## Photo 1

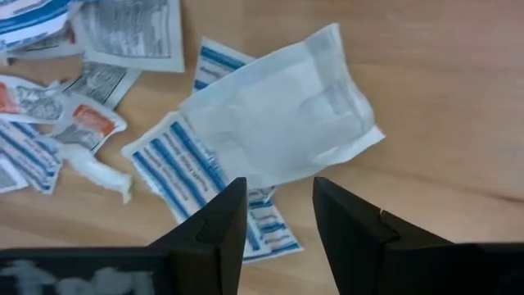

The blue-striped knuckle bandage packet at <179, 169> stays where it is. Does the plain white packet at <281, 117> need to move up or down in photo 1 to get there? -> down
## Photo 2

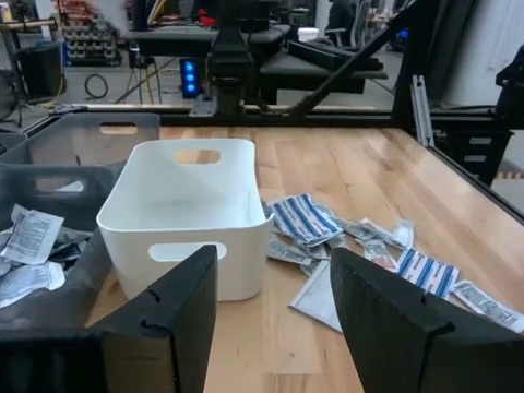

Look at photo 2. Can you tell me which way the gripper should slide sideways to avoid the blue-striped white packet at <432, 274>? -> left
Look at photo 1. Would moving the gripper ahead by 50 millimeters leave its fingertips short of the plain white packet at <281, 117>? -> Nope.
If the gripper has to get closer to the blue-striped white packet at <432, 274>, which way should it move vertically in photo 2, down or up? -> down
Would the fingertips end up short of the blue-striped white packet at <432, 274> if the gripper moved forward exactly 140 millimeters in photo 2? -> Yep.
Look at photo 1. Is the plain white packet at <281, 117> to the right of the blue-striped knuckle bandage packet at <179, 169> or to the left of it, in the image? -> right
